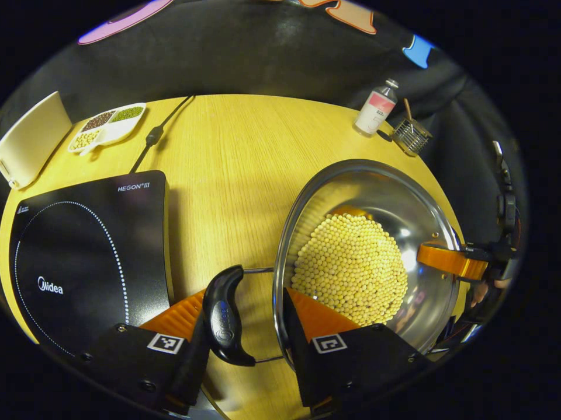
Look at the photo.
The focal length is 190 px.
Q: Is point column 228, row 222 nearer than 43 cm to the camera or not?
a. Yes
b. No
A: a.
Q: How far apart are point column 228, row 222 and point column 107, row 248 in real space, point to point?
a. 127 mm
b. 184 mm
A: a.
